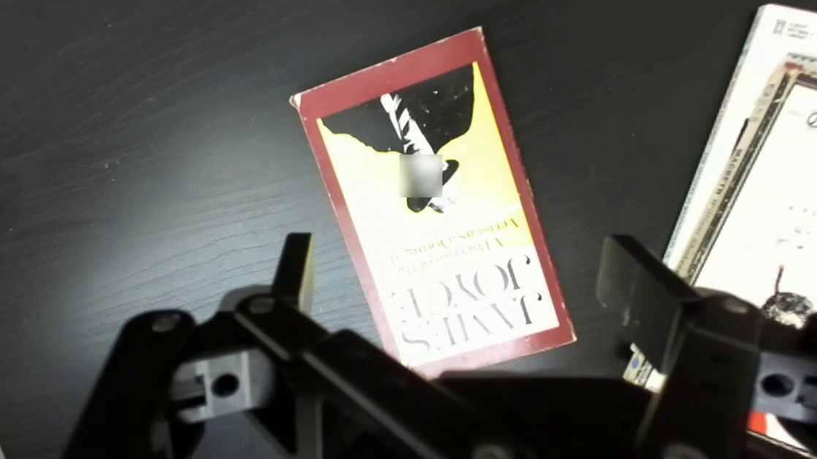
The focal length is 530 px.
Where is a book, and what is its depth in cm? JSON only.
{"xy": [449, 250], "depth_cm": 31.2}
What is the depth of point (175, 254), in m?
0.34
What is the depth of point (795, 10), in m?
0.26
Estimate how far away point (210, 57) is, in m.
0.31
